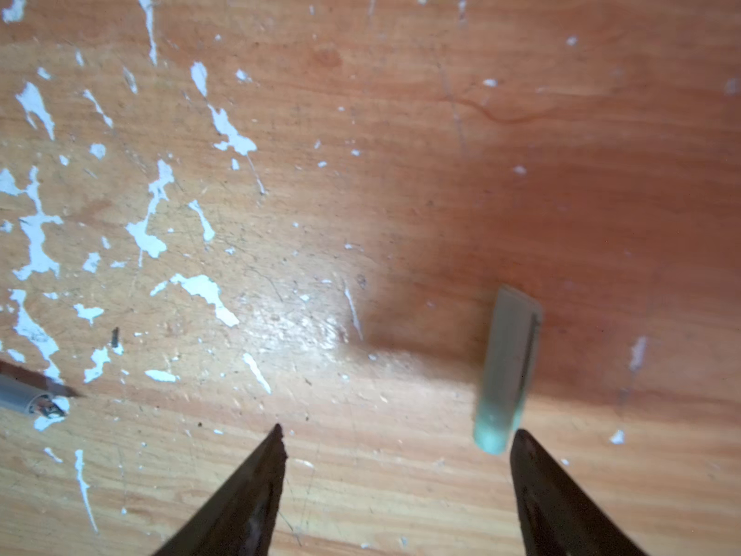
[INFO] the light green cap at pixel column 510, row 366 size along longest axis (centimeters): 6.0
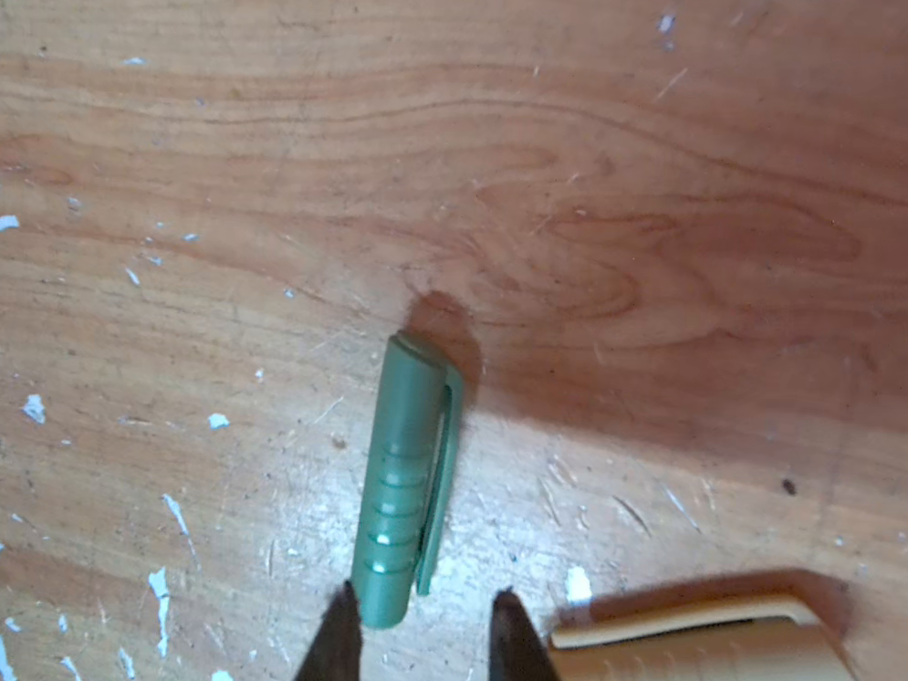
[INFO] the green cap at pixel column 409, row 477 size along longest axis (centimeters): 6.0
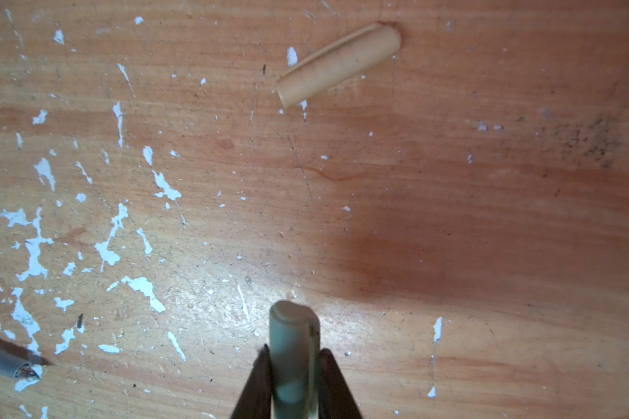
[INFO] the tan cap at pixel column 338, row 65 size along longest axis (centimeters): 5.8
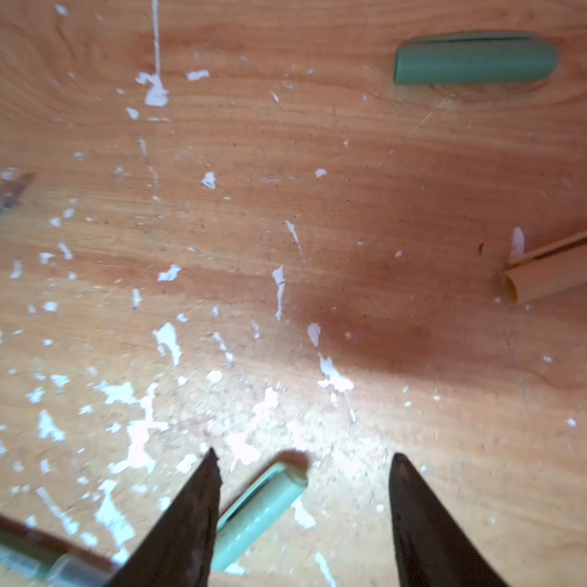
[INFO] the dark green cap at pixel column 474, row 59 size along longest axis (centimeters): 5.9
